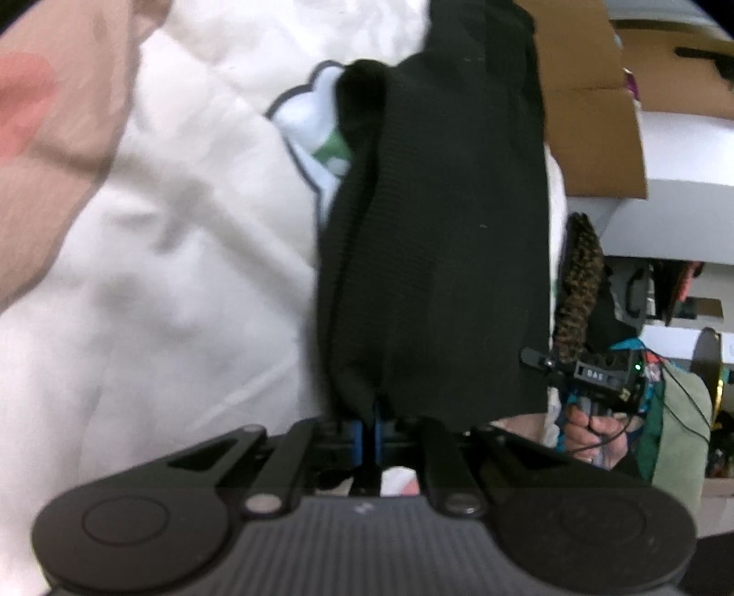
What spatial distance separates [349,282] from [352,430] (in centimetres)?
6.2

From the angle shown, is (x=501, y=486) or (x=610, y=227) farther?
(x=610, y=227)

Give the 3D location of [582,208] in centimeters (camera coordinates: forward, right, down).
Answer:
(51.0, 40.4, -19.2)

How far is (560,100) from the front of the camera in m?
0.38

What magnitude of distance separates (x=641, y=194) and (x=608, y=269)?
14.00 inches

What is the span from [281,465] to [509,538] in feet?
0.17

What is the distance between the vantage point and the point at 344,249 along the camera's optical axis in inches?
5.42

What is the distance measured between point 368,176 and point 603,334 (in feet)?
2.29

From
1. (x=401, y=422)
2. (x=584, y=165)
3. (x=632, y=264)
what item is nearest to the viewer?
(x=401, y=422)

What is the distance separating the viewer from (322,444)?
93 mm

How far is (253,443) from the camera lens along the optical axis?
82mm

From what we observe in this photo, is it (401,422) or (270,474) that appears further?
(401,422)

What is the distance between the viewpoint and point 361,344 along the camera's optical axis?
141 millimetres

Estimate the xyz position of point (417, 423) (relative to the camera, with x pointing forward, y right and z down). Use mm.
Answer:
(100, 16, 35)

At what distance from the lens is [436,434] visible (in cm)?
8.9

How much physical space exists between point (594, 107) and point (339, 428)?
559mm

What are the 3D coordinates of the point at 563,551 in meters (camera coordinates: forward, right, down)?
(0.036, 0.031, 0.038)

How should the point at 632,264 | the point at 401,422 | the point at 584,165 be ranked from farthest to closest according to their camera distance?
the point at 632,264 > the point at 584,165 > the point at 401,422

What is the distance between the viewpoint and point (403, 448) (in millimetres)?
94

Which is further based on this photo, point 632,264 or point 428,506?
point 632,264

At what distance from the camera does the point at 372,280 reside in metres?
0.14

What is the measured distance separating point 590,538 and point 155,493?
8.2 centimetres

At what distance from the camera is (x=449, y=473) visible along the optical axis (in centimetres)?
6.6
